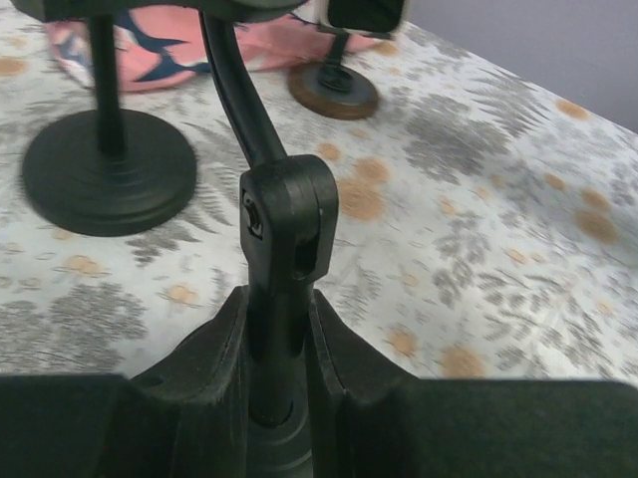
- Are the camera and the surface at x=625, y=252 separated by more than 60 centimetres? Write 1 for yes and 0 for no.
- 0
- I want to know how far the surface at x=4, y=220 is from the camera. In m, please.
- Depth: 0.237 metres.
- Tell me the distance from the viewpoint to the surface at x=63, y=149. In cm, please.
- Depth: 26.1 centimetres.
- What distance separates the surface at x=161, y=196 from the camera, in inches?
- The camera is 10.4 inches from the surface at x=161, y=196.
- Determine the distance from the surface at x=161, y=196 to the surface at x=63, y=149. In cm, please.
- They're about 7.1 centimetres apart.
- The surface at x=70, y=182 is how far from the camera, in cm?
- Close to 24.9 centimetres.
